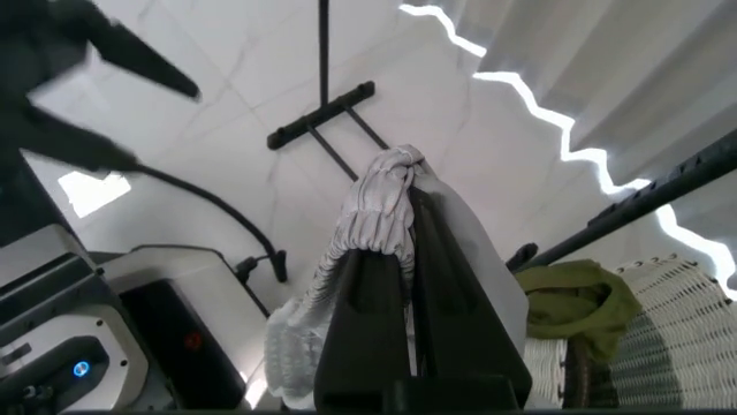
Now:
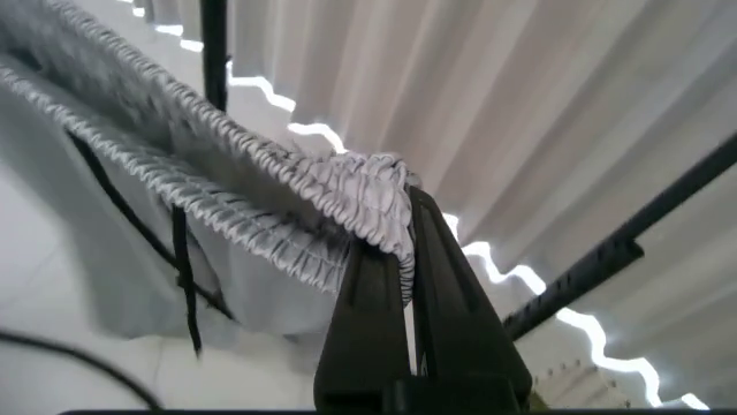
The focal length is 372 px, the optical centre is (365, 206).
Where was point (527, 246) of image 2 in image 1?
[658, 154]
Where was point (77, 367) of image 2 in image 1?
[214, 209]
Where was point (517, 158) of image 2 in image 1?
[671, 43]
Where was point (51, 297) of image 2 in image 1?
[194, 153]
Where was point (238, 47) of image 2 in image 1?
out of view
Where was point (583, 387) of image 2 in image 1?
[685, 295]
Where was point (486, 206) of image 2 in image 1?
[615, 105]
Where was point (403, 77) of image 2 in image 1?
out of view
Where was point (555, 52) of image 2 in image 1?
out of view
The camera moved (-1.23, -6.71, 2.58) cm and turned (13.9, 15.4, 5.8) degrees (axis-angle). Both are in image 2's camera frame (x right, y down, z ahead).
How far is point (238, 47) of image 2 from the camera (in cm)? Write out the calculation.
Same point in image 1: out of view, so can't triangulate
Depth by eye ≈ 155.8 cm
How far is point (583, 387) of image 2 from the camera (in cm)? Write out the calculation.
Same point in image 1: (685, 295)
Lens distortion: too large to triangulate
Depth by eye ≈ 66.4 cm
